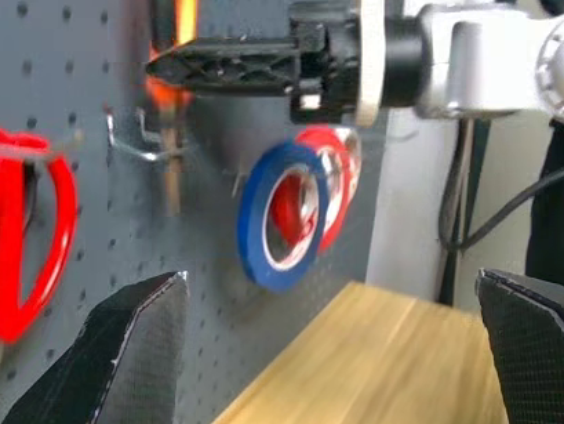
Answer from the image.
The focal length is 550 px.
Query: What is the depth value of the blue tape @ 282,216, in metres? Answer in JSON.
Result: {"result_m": 0.420}
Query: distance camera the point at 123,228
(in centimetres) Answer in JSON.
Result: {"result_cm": 30.9}
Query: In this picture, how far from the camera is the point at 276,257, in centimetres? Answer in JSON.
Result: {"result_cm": 41.4}
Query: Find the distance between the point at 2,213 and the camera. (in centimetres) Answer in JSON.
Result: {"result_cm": 19.6}
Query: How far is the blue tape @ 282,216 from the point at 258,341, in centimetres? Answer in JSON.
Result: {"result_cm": 15.6}
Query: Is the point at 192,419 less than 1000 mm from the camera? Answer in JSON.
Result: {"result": true}
